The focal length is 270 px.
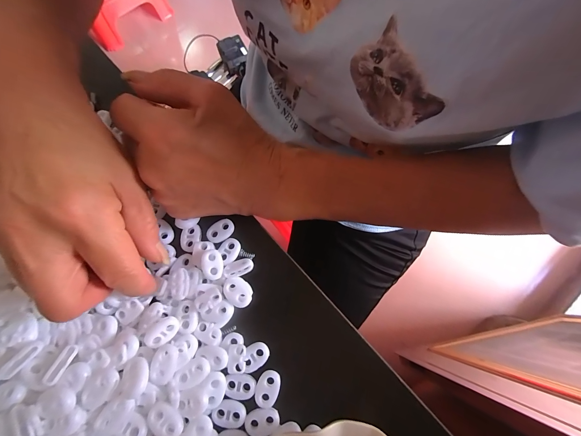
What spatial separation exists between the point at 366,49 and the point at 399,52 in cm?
2.1

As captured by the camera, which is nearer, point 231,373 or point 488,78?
point 488,78

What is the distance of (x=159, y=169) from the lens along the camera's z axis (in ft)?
0.527

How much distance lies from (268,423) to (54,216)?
0.174 m

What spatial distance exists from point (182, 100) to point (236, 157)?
4.8 cm

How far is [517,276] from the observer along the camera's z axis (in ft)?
3.244

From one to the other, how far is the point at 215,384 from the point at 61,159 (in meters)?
0.158

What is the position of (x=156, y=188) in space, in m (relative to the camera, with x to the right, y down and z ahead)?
(-0.083, -0.019, 0.169)

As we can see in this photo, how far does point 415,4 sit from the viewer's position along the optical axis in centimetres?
13.3

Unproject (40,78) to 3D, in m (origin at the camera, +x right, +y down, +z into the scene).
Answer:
(-0.133, -0.074, 0.145)

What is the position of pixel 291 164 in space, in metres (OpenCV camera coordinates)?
(0.001, -0.037, 0.188)

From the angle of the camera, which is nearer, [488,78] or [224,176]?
[488,78]

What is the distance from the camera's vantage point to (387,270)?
0.399m

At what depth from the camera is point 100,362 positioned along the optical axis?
0.544 feet

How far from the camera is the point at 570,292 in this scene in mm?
884

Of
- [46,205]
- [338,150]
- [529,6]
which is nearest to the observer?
[529,6]

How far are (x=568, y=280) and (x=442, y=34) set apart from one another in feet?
3.951

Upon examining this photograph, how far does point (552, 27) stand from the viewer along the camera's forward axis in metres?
0.110

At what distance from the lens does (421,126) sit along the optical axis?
16.2cm

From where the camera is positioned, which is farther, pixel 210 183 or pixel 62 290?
pixel 210 183

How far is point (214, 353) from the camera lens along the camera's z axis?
0.608 feet

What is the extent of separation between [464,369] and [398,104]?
613mm

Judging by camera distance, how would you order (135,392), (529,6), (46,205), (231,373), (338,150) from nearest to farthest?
(529,6) < (46,205) < (135,392) < (231,373) < (338,150)
